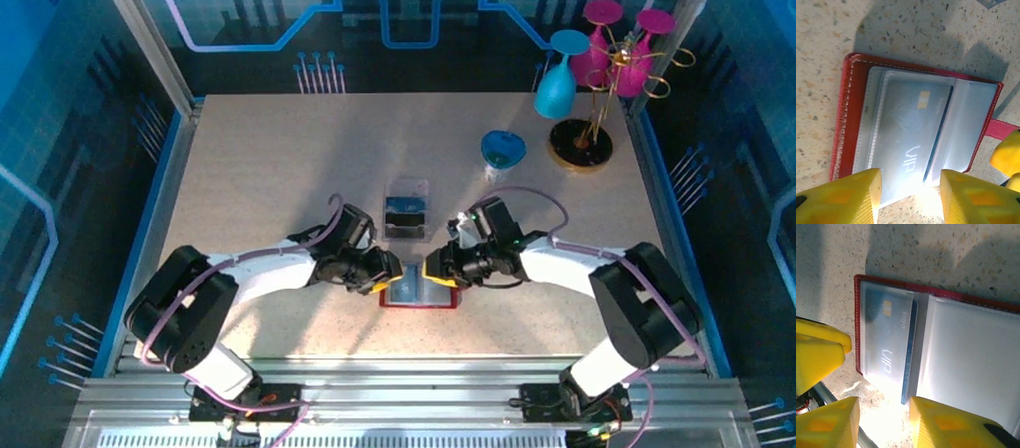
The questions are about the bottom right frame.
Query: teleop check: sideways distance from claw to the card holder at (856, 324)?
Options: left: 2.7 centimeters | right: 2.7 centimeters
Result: left: 2.7 centimeters
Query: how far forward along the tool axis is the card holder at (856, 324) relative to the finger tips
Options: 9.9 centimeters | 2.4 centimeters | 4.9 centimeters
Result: 9.9 centimeters
